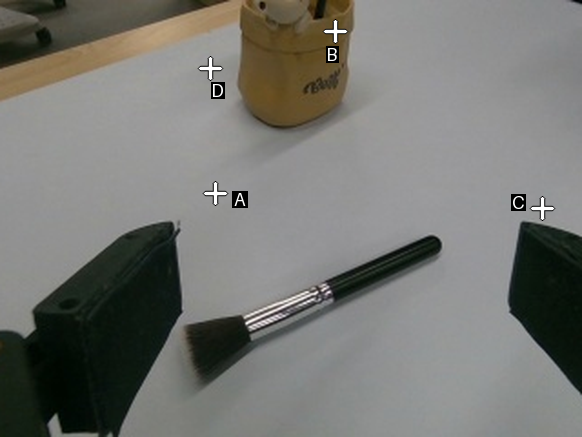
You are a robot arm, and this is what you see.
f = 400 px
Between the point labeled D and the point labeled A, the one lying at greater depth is the point labeled D.
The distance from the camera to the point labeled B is 26cm.
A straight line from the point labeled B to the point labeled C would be 18cm long.
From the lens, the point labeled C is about 25cm away.
